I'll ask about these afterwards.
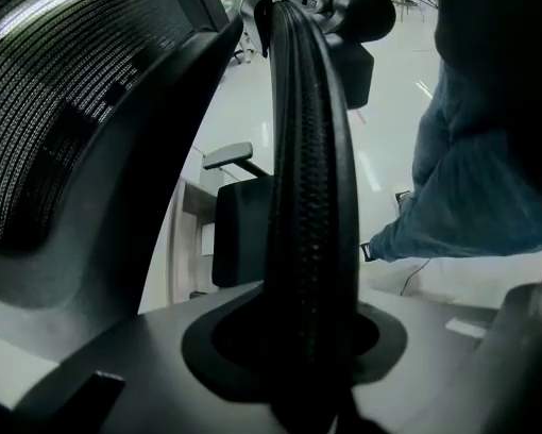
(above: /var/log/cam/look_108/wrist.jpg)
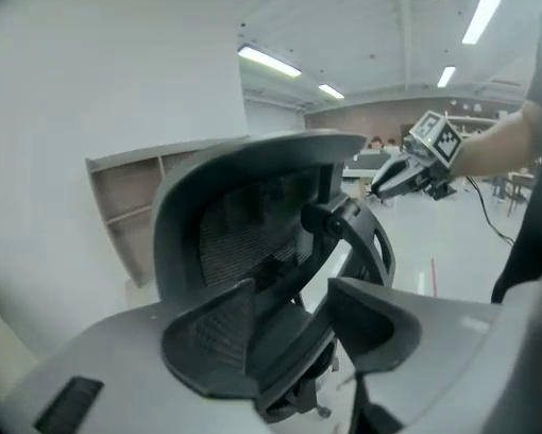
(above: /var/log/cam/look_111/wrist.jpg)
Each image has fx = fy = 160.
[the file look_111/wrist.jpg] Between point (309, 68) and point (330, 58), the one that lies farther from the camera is point (309, 68).
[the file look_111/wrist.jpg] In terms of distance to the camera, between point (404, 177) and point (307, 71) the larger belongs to point (307, 71).
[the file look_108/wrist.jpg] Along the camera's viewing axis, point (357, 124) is one hundred seven centimetres out.
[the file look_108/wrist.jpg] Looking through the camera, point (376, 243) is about seventy-four centimetres away.
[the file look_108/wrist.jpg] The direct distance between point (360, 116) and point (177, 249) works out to one hundred fifty-seven centimetres.
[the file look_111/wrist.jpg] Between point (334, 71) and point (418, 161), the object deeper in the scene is point (334, 71).
